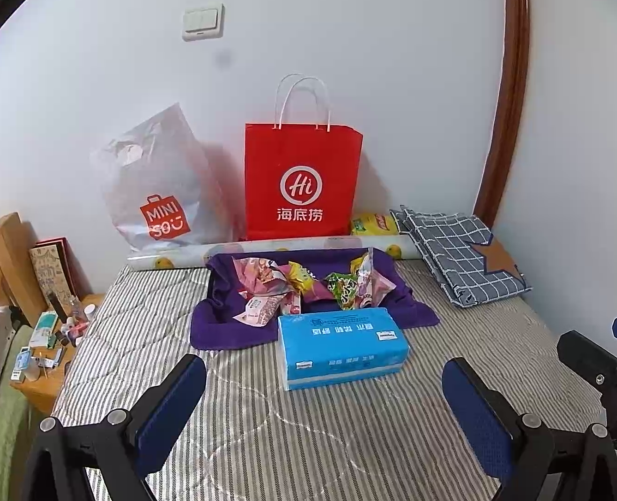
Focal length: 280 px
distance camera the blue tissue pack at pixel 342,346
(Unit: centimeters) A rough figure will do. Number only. 32
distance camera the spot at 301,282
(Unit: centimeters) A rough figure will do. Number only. 44
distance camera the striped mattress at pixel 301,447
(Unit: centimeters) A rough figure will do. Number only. 25
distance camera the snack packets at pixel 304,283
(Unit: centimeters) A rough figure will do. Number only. 44
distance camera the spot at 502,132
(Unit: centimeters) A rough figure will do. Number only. 62
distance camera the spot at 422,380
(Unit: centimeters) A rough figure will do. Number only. 34
